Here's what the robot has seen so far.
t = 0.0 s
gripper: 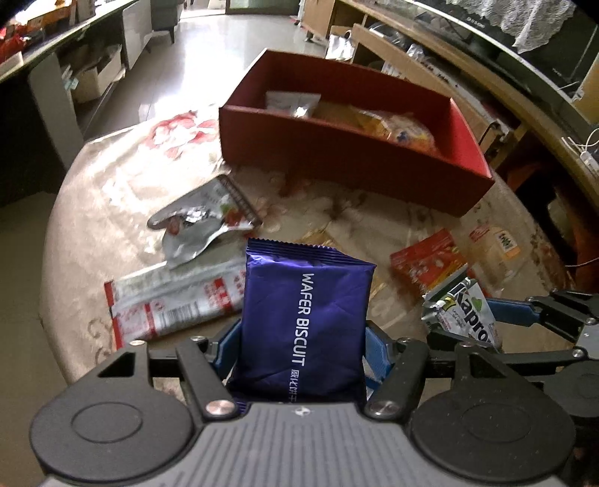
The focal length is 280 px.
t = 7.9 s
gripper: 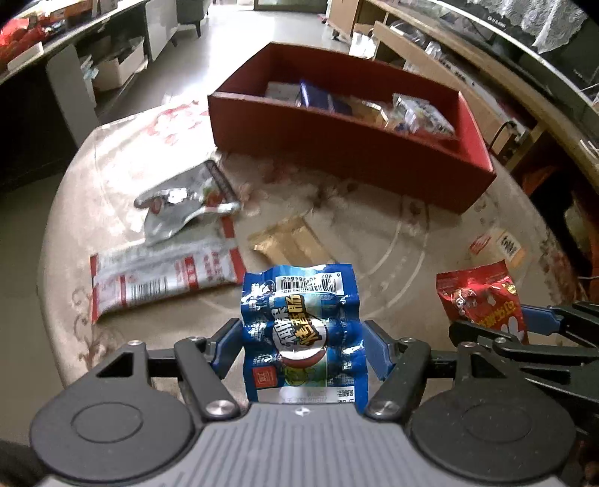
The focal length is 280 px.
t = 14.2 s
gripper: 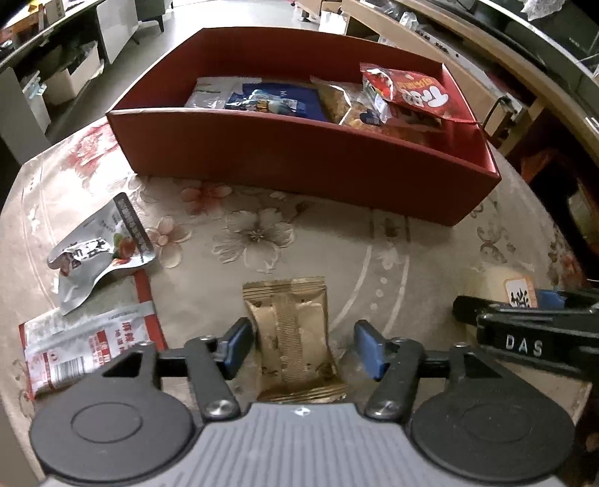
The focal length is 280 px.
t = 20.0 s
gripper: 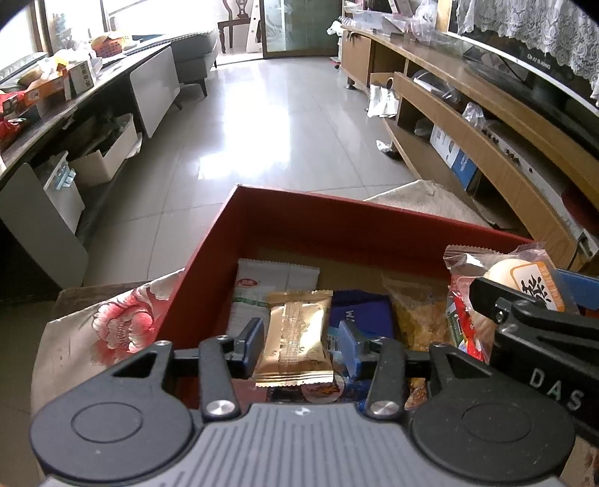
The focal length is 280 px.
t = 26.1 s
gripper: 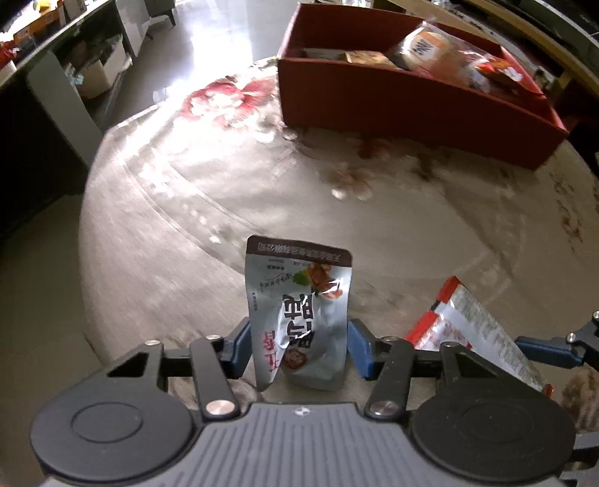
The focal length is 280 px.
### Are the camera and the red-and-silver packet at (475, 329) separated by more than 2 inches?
yes

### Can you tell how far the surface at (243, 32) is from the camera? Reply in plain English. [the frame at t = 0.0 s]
Somewhere near 52.9 inches.

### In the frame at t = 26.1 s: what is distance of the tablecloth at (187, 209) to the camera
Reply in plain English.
Close to 7.7 inches.

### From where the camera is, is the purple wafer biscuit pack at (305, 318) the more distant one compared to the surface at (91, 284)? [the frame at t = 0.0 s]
no

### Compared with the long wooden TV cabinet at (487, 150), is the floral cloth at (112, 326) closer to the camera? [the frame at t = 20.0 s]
yes

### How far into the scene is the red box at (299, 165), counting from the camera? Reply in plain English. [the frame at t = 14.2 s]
Estimated at 7.0 inches.

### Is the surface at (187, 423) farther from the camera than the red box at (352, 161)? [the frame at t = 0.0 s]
no

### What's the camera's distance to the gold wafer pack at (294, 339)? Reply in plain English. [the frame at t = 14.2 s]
Its depth is about 5.7 inches.

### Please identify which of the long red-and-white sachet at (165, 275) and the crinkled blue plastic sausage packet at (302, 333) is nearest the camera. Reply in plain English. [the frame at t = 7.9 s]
Pretty sure it's the crinkled blue plastic sausage packet.

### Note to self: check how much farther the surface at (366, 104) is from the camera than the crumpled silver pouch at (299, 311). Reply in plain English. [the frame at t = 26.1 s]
The surface at (366, 104) is farther by 2.1 inches.

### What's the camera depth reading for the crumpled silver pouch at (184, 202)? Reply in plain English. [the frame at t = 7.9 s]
8.6 inches or so.

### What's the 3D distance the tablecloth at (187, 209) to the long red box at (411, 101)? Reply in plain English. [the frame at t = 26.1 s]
Roughly 7.7 inches.

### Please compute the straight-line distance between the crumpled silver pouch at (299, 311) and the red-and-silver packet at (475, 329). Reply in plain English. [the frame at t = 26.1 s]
Roughly 4.3 inches in a straight line.

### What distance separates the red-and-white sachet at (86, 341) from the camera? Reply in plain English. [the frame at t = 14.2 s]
It's 5.4 inches away.

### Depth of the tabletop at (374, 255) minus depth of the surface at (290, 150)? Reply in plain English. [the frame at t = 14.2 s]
The tabletop at (374, 255) is 1.1 inches farther back.

